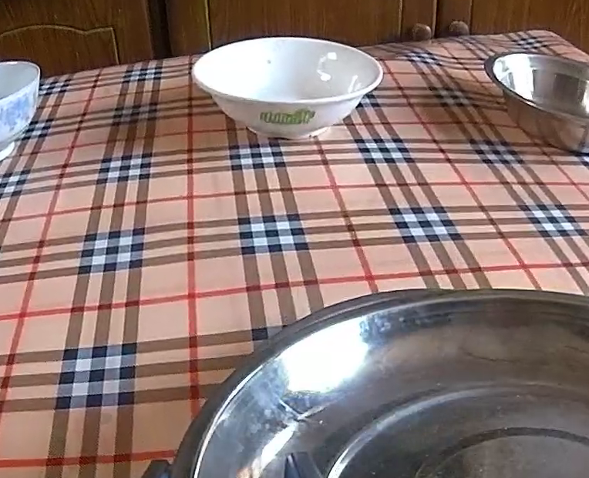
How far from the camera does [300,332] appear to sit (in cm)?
19.5

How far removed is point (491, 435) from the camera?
191mm

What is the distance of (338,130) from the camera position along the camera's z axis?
48.0cm

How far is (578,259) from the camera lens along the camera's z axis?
0.348 meters

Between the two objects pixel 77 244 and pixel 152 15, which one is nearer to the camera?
pixel 77 244

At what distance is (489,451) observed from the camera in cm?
18.6

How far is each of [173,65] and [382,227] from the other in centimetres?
35.4

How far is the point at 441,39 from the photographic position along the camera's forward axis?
0.725 metres

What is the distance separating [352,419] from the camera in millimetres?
192

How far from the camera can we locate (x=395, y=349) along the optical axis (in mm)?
209

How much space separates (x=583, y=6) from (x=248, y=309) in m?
0.793

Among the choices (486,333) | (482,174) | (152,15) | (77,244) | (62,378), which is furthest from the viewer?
(152,15)

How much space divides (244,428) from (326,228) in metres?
0.212

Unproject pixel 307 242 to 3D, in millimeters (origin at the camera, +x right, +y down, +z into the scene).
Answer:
(8, 2, 356)

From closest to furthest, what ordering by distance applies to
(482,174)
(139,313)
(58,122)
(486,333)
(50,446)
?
(486,333) < (50,446) < (139,313) < (482,174) < (58,122)

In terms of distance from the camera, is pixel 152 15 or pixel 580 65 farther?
pixel 152 15

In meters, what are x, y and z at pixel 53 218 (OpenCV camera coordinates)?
(-0.168, -0.019, 0.381)

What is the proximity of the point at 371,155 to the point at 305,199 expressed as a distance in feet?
0.274

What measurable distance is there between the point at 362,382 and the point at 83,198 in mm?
276

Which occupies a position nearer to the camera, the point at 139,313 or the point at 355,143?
the point at 139,313

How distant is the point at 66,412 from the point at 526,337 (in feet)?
0.696

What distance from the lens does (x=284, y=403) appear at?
0.603 ft

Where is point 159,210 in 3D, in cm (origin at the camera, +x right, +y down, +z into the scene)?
(-9.1, -2.1, 38.4)
